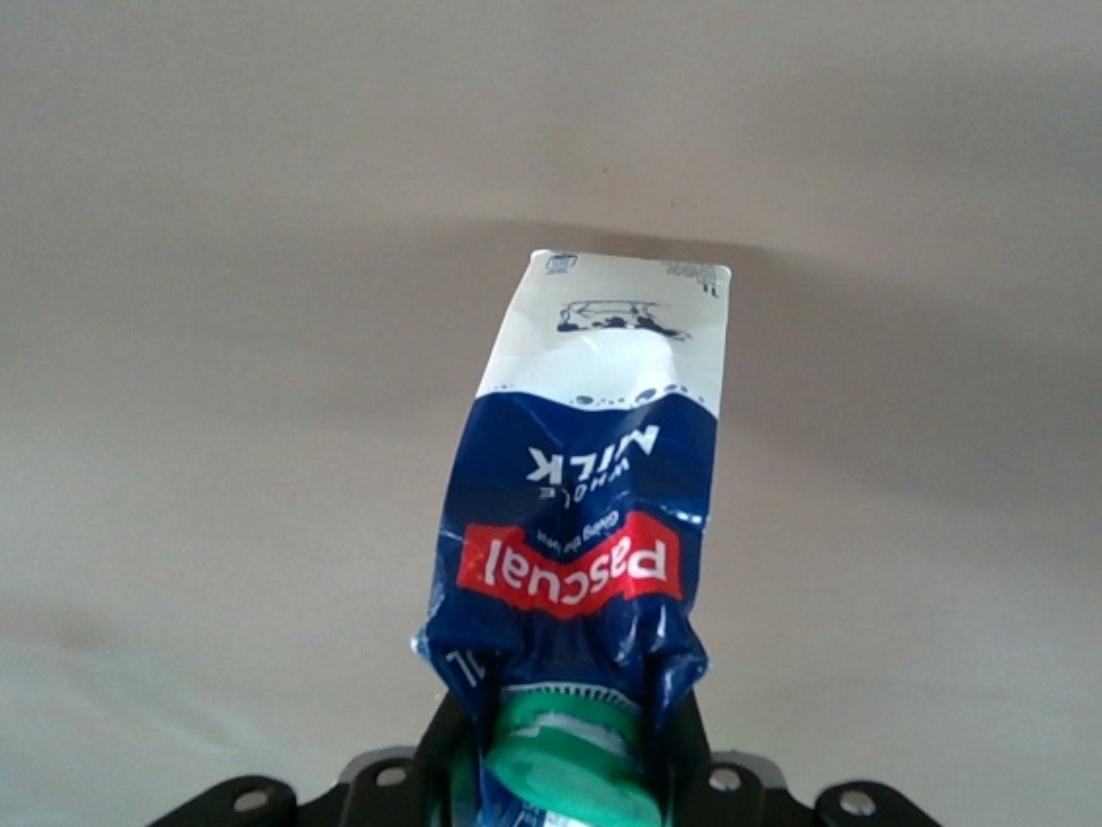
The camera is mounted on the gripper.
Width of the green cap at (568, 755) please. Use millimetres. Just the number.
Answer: 27
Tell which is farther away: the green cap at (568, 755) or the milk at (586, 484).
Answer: milk
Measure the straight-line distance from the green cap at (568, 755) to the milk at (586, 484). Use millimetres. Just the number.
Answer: 60
